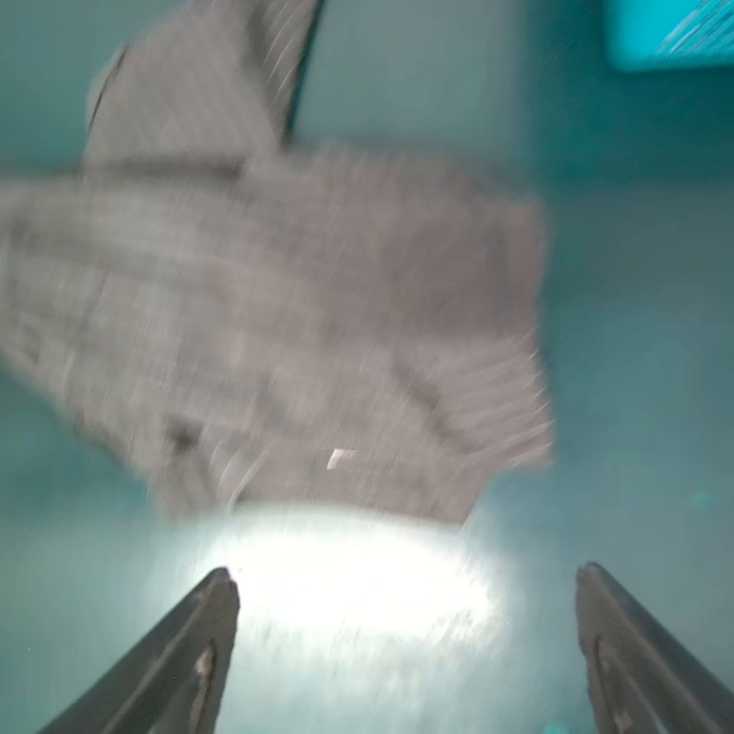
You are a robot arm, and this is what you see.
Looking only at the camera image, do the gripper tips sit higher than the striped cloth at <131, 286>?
no
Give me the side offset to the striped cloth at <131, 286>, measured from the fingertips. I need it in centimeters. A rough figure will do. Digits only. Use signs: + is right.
-18
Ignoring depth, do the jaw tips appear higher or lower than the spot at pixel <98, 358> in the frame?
lower
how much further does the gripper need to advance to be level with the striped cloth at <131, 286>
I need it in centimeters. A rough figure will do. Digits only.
22
